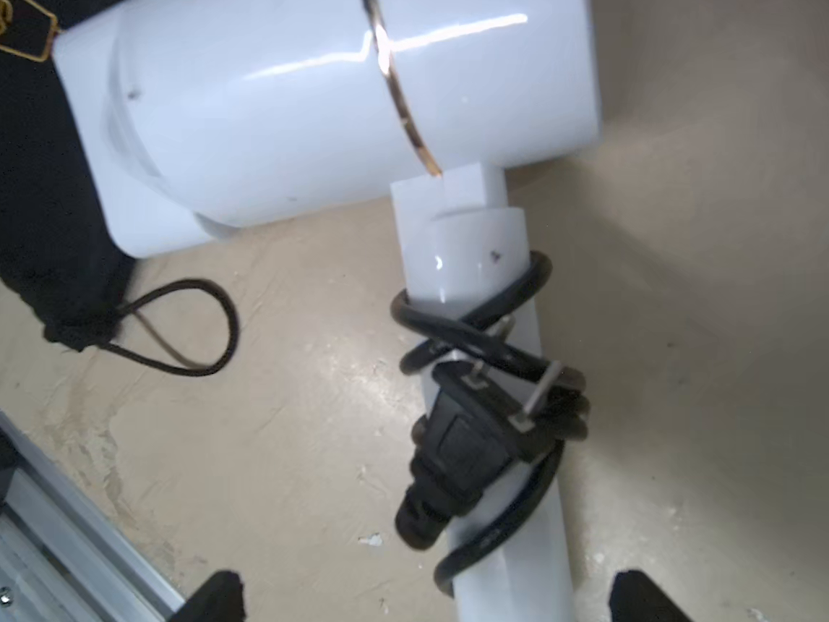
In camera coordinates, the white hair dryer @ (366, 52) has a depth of 4.2 inches.
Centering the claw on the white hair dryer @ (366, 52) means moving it 0.6 inches left and 3.6 inches up.
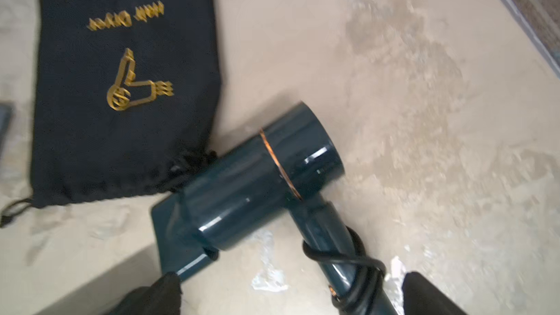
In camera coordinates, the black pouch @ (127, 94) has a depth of 10.1 inches.
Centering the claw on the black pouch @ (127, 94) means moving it 7.3 inches left and 1.2 inches up.
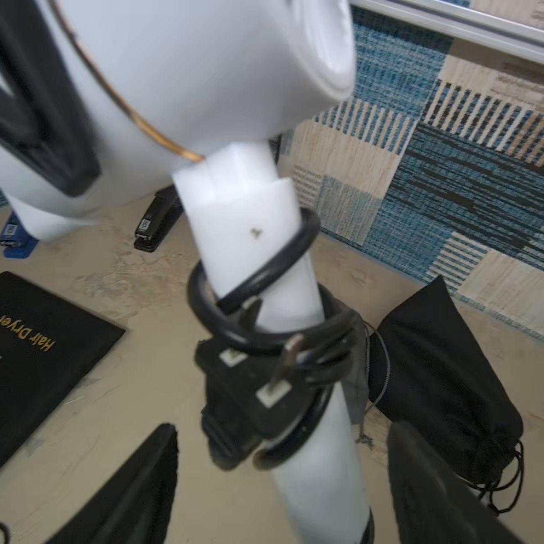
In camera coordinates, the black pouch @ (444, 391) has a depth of 15.5 inches.
